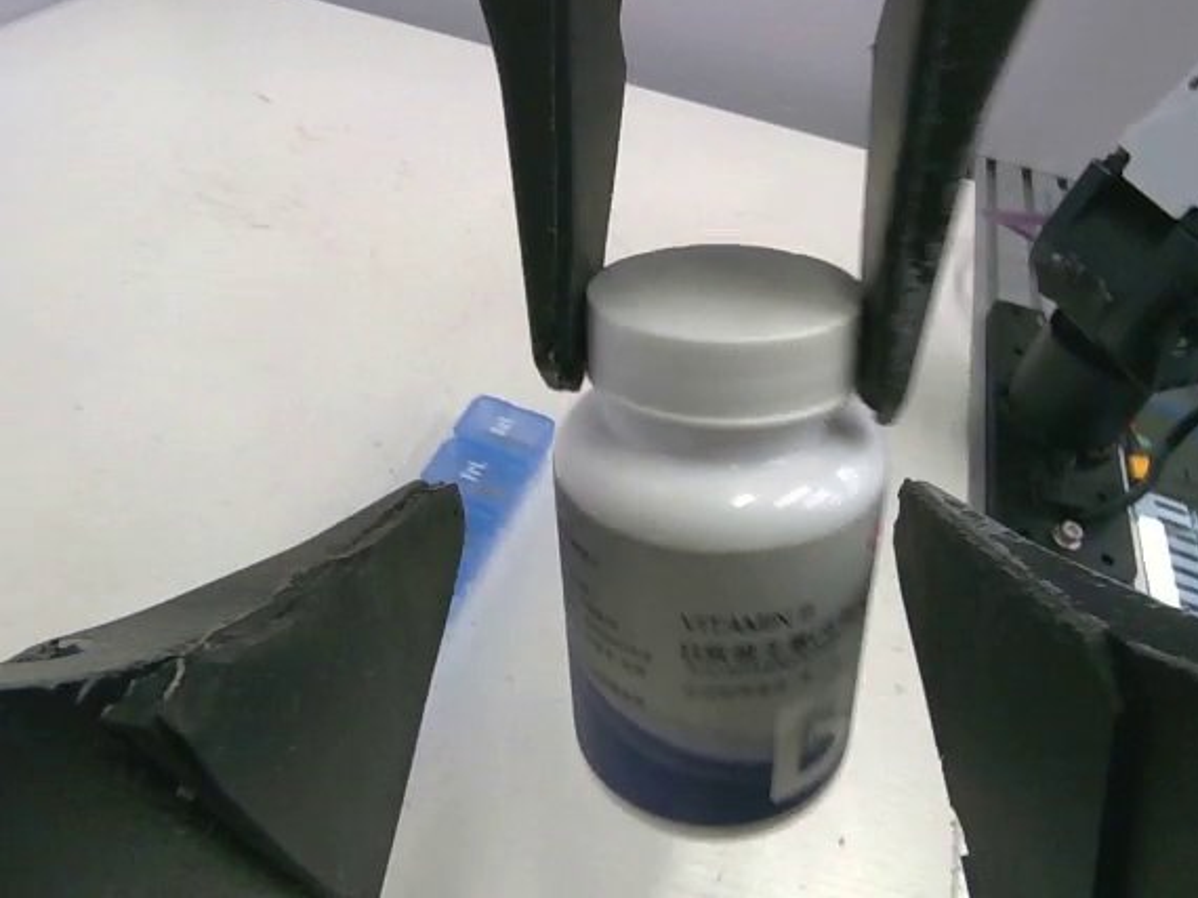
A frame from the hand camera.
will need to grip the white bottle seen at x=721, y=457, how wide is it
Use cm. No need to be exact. 5 cm
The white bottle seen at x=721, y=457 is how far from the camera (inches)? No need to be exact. 4 in
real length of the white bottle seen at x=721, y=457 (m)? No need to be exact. 0.09 m
